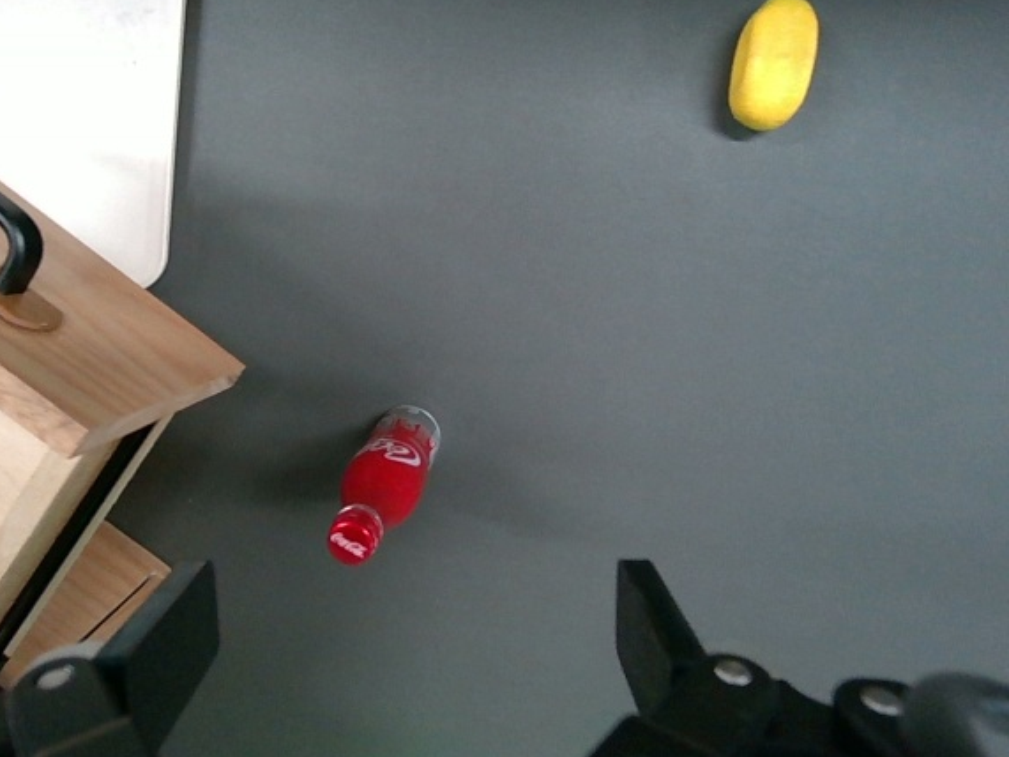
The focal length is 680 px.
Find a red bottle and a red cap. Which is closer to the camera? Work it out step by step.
Red bottle: pixel (386, 473), depth ≈ 43.8 cm
Red cap: pixel (359, 529), depth ≈ 38.9 cm
Depths: 38.9 < 43.8
Closer to the camera: red cap
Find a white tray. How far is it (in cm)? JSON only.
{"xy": [32, 34], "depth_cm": 53.3}
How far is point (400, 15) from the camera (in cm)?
50.5
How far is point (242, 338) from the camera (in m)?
0.56
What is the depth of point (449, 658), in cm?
59.7
